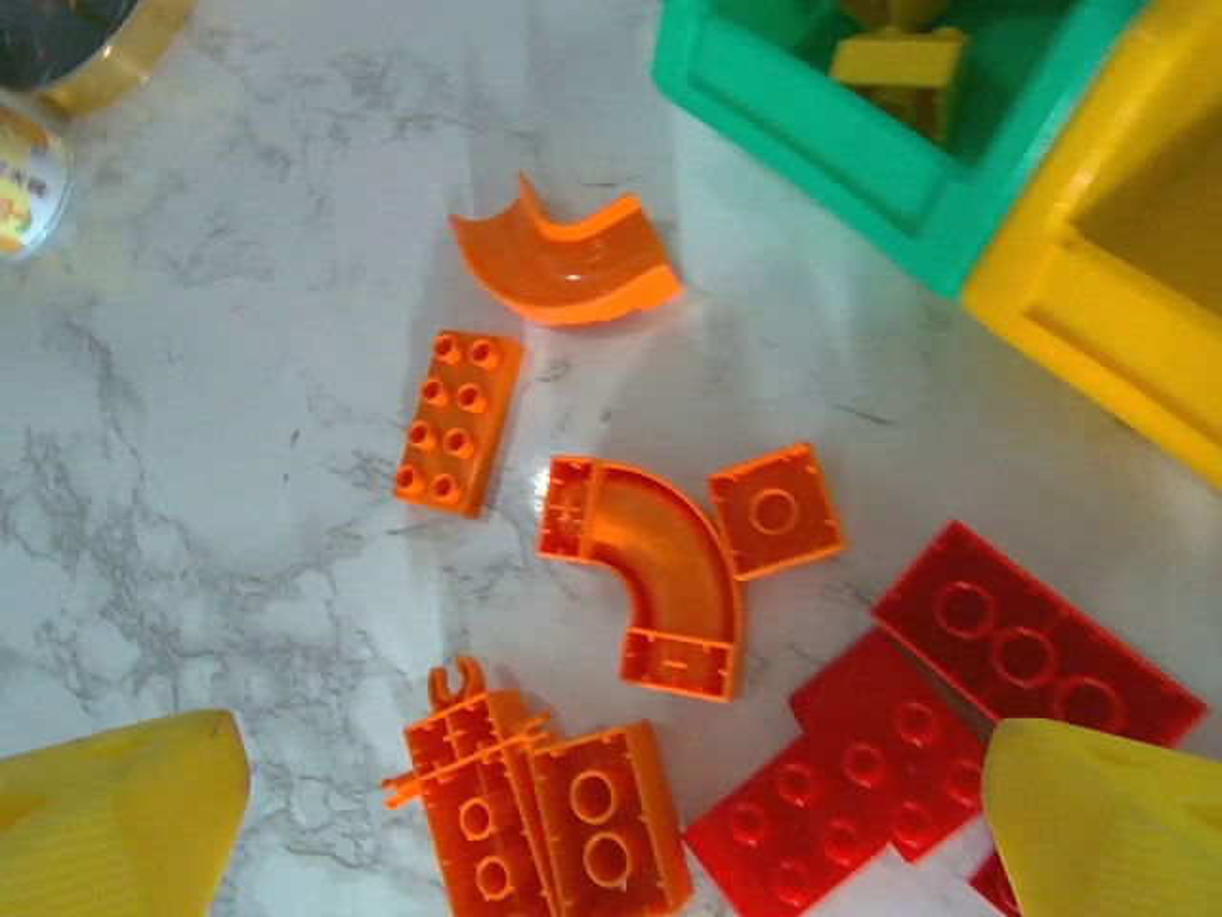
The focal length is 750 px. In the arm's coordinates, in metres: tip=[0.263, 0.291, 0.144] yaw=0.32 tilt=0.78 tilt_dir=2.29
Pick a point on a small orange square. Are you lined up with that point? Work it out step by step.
Small orange square: pixel (778, 511)
Spot straight below the gripper: (786, 712)
Offset right in the picture ≈ 0.002 m
Offset up in the picture ≈ 0.055 m
Picture right, in the arm's axes = (cos(yaw), sin(yaw)) = (cos(0.32), sin(0.32)) = (0.949, 0.315)
Picture up, in the arm's axes = (-sin(yaw), cos(yaw)) = (-0.315, 0.949)
Move = offset right × picture right + offset up × picture up = 0.002 × (0.949, 0.315) + 0.055 × (-0.315, 0.949) = (-0.015, 0.053) m
Target = tip + move = (0.263, 0.291) + (-0.015, 0.053) = (0.248, 0.344) m
Length of the move = √((-0.015)² + 0.053²) = 0.055 m
Lined up (within 0.02 m)? 0.055 ≥ 0.02, so no
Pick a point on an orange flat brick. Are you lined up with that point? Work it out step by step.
Orange flat brick: pixel (457, 421)
Spot straight below the gripper: (786, 712)
Offset right in the picture ≈ -0.105 m
Offset up in the picture ≈ 0.095 m
Picture right, in the arm's axes = (cos(yaw), sin(yaw)) = (cos(0.32), sin(0.32)) = (0.949, 0.315)
Picture up, in the arm's axes = (-sin(yaw), cos(yaw)) = (-0.315, 0.949)
Move = offset right × picture right + offset up × picture up = -0.105 × (0.949, 0.315) + 0.095 × (-0.315, 0.949) = (-0.130, 0.057) m
Target = tip + move = (0.263, 0.291) + (-0.130, 0.057) = (0.133, 0.348) m
Length of the move = √((-0.130)² + 0.057²) = 0.142 m
Lined up (within 0.02 m)? 0.142 ≥ 0.02, so no
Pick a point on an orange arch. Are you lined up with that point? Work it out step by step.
Orange arch: pixel (569, 255)
Spot straight below the gripper: (786, 712)
Offset right in the picture ≈ -0.060 m
Offset up in the picture ≈ 0.146 m
Picture right, in the arm's axes = (cos(yaw), sin(yaw)) = (cos(0.32), sin(0.32)) = (0.949, 0.315)
Picture up, in the arm's axes = (-sin(yaw), cos(yaw)) = (-0.315, 0.949)
Move = offset right × picture right + offset up × picture up = -0.060 × (0.949, 0.315) + 0.146 × (-0.315, 0.949) = (-0.103, 0.120) m
Target = tip + move = (0.263, 0.291) + (-0.103, 0.120) = (0.160, 0.411) m
Length of the move = √((-0.103)² + 0.120²) = 0.158 m
Lined up (within 0.02 m)? 0.158 ≥ 0.02, so no
